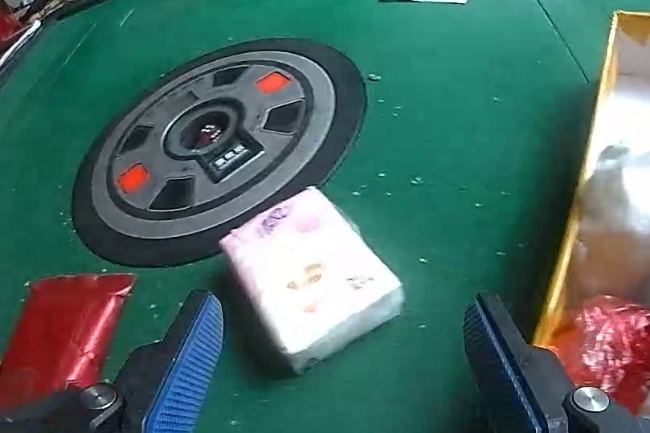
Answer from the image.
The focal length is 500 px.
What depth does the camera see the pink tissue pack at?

Approx. 20.1 centimetres

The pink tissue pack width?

Approx. 5.6 centimetres

